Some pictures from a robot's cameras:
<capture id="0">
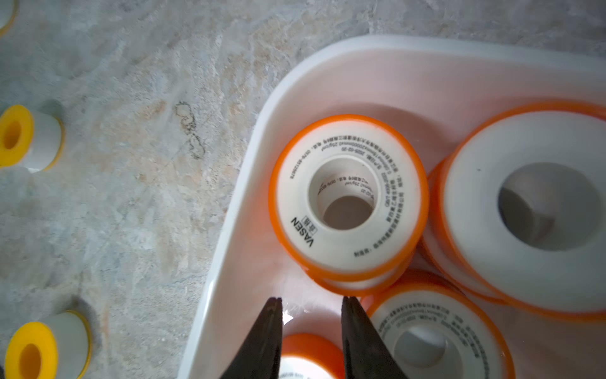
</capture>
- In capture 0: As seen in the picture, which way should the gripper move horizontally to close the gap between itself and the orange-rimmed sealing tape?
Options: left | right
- right
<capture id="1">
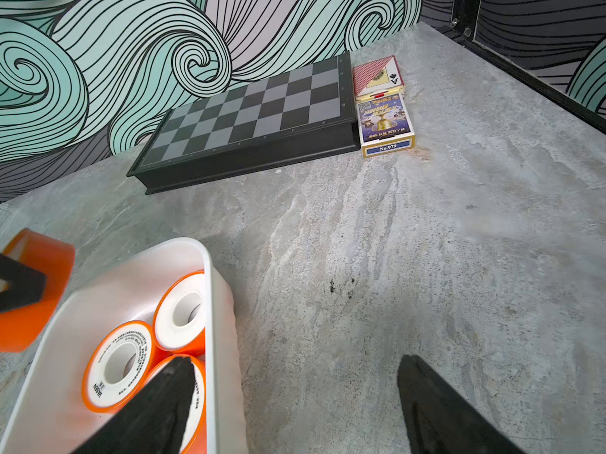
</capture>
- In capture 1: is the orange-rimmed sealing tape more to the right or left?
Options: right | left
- left
